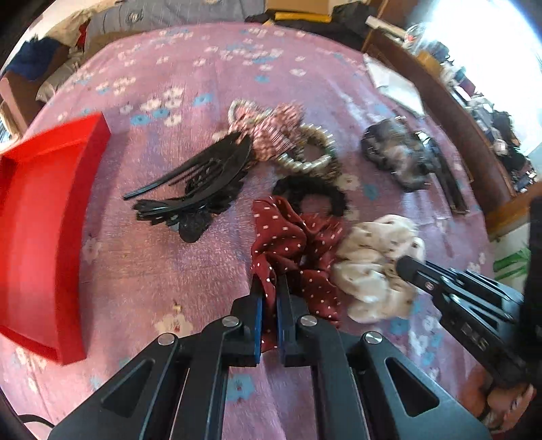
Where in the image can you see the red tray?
[36, 216]

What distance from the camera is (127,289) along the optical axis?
12.3 cm

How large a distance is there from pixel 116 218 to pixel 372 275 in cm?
20.7

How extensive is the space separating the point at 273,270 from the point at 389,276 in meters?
0.095

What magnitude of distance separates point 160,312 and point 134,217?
3.08 inches

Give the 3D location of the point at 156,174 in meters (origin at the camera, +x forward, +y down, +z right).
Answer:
(0.162, -0.046, -0.101)

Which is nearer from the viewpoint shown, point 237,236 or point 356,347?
point 356,347

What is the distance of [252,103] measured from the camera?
0.719 ft

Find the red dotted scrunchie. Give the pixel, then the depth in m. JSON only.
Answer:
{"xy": [295, 247], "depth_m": 0.123}

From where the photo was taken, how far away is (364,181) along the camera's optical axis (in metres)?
0.204

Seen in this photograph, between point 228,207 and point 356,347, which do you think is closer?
point 356,347

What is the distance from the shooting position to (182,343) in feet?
0.214

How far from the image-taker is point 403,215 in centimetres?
19.9

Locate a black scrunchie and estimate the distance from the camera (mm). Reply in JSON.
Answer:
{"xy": [311, 189], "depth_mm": 178}

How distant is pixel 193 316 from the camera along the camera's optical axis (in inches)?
5.06

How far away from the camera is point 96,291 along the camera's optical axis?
11.5 centimetres

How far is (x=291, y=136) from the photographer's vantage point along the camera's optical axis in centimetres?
16.5

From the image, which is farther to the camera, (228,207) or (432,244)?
(432,244)

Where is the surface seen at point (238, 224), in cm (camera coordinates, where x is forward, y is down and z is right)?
(16.0, -0.1, -2.4)

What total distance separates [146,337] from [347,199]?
0.679 ft
